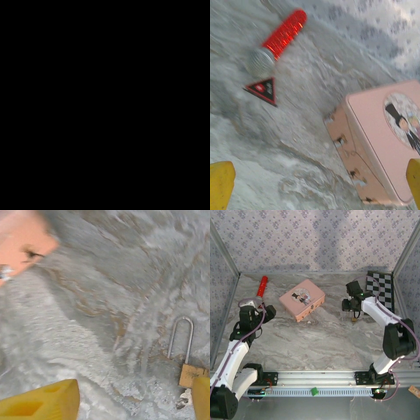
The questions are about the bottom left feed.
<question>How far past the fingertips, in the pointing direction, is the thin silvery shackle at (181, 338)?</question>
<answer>5.2in ahead.</answer>
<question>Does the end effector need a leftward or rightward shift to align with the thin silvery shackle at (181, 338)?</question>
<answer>Easy: right.</answer>
